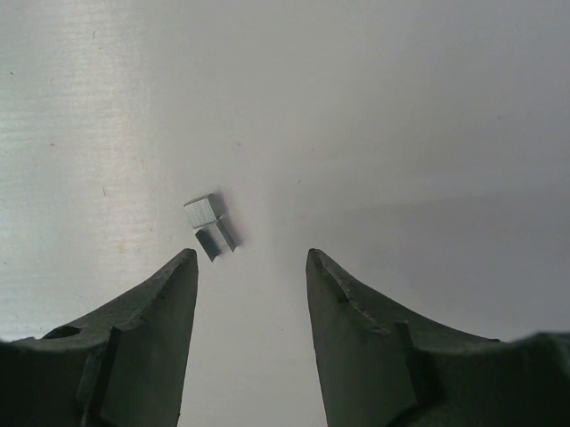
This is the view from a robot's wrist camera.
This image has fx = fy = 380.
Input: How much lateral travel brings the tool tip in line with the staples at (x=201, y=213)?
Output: left by 2.4 cm
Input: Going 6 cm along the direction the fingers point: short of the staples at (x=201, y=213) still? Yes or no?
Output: no
